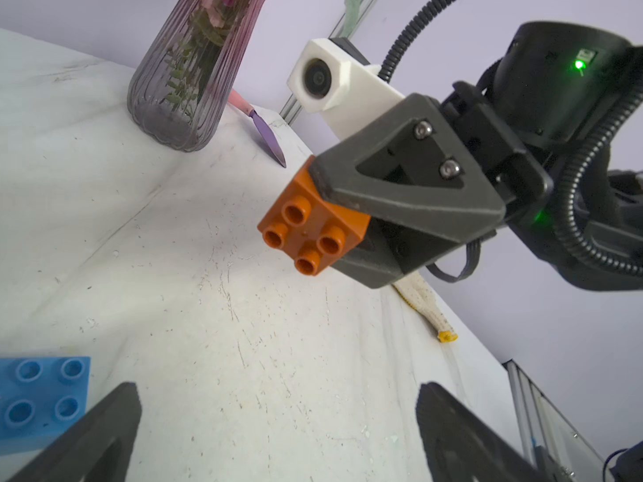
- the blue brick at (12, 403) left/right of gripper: Left
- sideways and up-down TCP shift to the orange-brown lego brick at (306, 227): Right 0.9 cm, up 3.9 cm
